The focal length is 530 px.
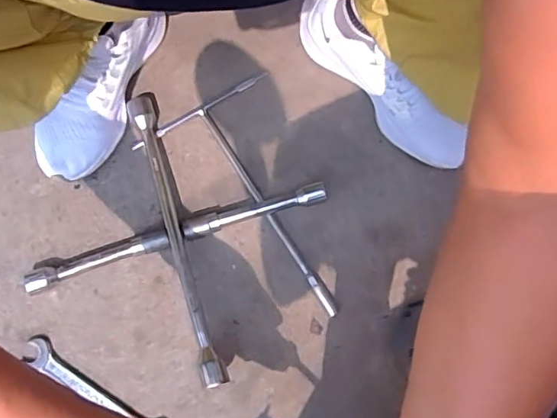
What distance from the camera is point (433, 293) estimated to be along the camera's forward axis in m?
0.323

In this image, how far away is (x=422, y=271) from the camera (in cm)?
60.1

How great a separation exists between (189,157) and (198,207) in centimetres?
6.5

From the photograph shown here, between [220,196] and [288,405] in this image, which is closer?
[288,405]

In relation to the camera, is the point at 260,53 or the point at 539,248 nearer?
the point at 539,248

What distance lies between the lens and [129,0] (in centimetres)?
26.3

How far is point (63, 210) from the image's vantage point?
0.596 metres

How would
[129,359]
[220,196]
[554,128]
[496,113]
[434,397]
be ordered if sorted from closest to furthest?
1. [554,128]
2. [496,113]
3. [434,397]
4. [129,359]
5. [220,196]

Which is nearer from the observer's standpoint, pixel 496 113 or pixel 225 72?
pixel 496 113

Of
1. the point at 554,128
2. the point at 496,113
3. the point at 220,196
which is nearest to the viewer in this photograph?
the point at 554,128

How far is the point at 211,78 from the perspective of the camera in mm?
648

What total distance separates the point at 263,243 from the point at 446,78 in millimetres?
257

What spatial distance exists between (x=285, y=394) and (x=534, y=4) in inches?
17.71

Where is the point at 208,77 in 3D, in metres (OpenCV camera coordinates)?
(-0.089, -0.165, 0.649)

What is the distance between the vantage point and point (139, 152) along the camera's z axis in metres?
0.621

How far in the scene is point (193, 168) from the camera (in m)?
0.622

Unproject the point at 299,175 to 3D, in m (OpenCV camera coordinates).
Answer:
(0.022, -0.041, 0.626)

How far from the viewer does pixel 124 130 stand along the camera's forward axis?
2.044 ft

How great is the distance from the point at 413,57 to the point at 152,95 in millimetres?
306

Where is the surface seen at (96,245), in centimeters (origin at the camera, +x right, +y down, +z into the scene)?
(-21.2, 4.1, 59.1)

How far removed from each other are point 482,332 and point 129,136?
467 millimetres

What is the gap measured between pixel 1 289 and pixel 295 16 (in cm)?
48.2

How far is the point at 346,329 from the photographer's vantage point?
1.908 ft
